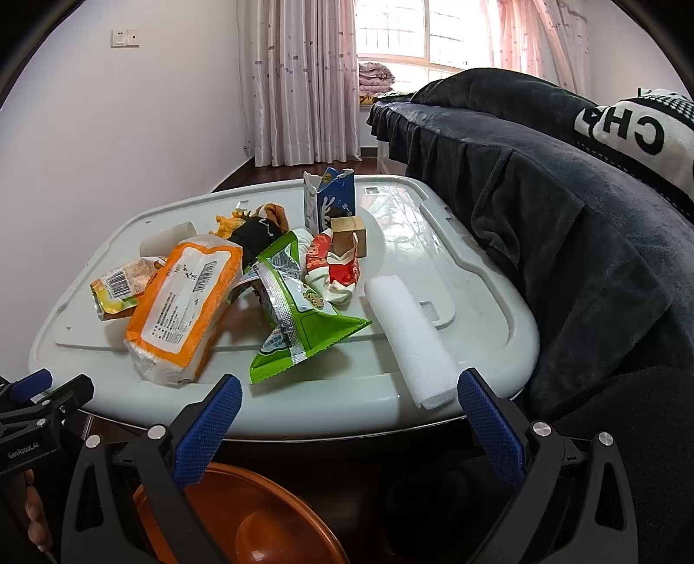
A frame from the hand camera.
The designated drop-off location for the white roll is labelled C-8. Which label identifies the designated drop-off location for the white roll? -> C-8
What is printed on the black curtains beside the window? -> The curtains are pale, not black.
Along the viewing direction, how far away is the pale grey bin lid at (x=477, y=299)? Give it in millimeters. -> 235 millimetres
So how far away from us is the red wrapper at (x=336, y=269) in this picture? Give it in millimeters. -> 225 millimetres
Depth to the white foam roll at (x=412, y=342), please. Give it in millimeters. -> 168 millimetres
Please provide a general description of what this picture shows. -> The picture shows a bedroom in which assorted packaging and other small items lie on a pale plastic surface beside a bed with a dark cover, with gripper fingers visible in the foreground.
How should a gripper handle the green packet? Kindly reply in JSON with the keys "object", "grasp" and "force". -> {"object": "green packet", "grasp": "pinch a crumpled fold near the middle", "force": "light, as the packaging is thin and flexible"}
